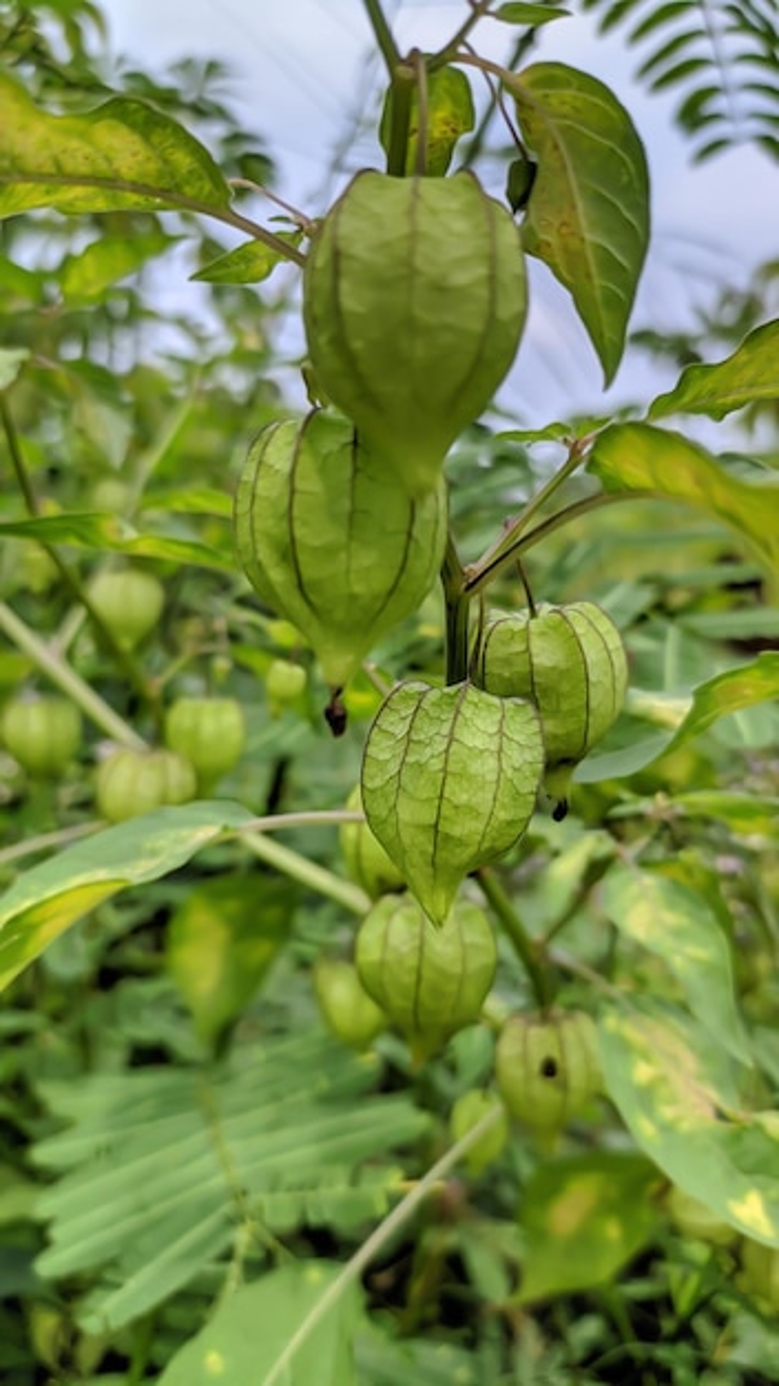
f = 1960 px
The yellow-green leaf at (x=585, y=195) is further than the ribbed husk at (x=414, y=313) by how much in centimeters? Number only.
Answer: 3.0
The surface at (x=350, y=567) and the fern frond at (x=211, y=1167): which of them is farther from the lens?
Answer: fern frond at (x=211, y=1167)
How much distance separates the camera from the surface at (x=769, y=1167) in centimeters? Number only.
Answer: 28.6
Tell me the distance from the viewpoint to the surface at (x=616, y=1021). I need it in centimeters. Number only.
Answer: 31.6
What distance is the surface at (x=324, y=300) from the camera at in centimeters? Number only.
Answer: 20.0
